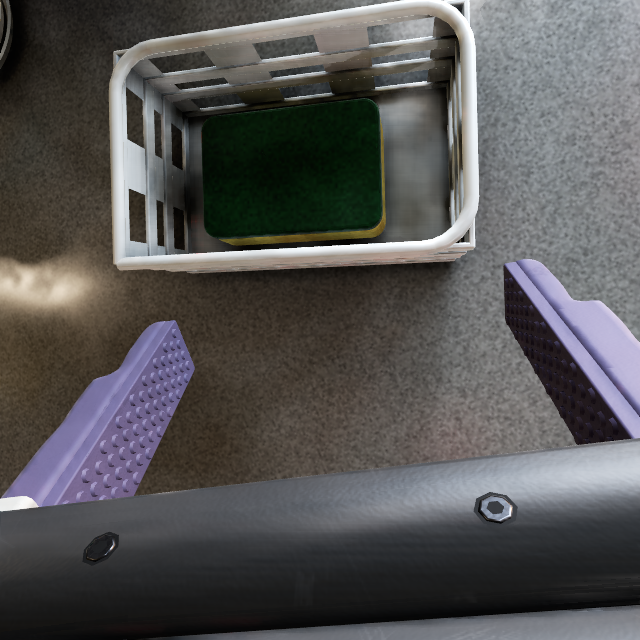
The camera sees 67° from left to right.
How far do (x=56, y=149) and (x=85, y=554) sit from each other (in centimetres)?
32.1

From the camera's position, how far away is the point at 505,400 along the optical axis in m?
0.259

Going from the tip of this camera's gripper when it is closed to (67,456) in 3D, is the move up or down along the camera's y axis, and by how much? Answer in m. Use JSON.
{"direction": "down", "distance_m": 0.029}

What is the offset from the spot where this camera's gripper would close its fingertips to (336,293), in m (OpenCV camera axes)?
(0.004, -0.015, 0.124)

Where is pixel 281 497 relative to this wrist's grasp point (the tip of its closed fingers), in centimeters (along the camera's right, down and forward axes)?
(-1.1, 2.4, -8.9)

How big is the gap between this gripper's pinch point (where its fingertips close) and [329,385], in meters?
0.131

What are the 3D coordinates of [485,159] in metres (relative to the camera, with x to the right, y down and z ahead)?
(0.090, -0.087, 0.260)

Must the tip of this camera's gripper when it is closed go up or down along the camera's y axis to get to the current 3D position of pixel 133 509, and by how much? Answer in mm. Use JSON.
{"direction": "down", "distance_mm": 27}

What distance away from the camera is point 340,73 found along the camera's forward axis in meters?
0.245

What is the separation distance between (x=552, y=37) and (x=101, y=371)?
0.325 metres

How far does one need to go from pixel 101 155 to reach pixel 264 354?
166 millimetres

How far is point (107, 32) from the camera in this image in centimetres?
30.5

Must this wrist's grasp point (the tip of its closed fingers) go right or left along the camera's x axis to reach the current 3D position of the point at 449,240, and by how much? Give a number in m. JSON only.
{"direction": "right", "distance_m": 0.047}

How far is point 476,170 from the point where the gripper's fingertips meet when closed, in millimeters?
92

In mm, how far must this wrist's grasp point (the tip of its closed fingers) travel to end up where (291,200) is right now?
112

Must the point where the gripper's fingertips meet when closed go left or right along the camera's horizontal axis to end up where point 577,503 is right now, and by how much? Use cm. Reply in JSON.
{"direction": "right", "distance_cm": 2.4}

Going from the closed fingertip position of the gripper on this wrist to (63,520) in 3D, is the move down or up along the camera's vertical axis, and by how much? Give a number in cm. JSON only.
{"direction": "down", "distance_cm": 2.9}

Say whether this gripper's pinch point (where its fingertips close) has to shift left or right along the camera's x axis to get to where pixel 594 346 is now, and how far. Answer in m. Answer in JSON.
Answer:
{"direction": "right", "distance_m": 0.050}

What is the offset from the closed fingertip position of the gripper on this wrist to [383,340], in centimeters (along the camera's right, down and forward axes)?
(3.1, 1.2, 11.9)

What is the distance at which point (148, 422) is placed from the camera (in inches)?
5.03
